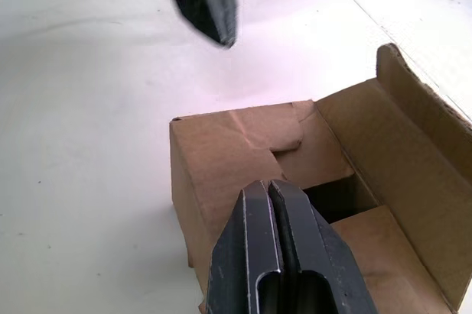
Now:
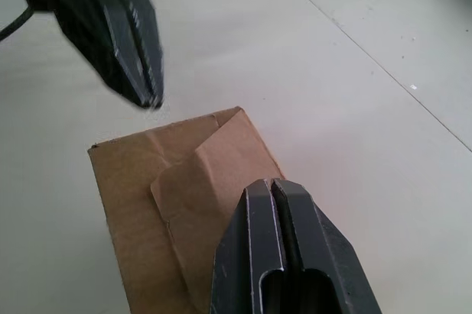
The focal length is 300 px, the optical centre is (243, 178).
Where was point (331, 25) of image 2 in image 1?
[378, 32]
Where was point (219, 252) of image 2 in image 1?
on the gripper
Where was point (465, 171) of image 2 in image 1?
out of view
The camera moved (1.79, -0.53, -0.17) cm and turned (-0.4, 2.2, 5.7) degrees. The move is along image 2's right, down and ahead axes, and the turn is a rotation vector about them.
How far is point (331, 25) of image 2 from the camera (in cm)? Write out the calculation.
In image 1: (378, 32)
Lens distortion: small
Without the rotation = (378, 32) rotated by (0.4, -2.2, -5.7) degrees = (350, 20)
Shift in x = 350 - 331 = 19 px
Pixels from centre = 350 - 243 = 107 px
Depth = (focal length * move right - pixels from centre * move ahead) / shift = (300 * 1.79 - 107 * (-0.17)) / 19 = (537 - (-18.19)) / 19 = 555.19 / 19 = 29.2 cm
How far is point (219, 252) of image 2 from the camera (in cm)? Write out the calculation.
In image 1: it moves with the camera, so can't triangulate
Depth by eye ≈ 6.6 cm
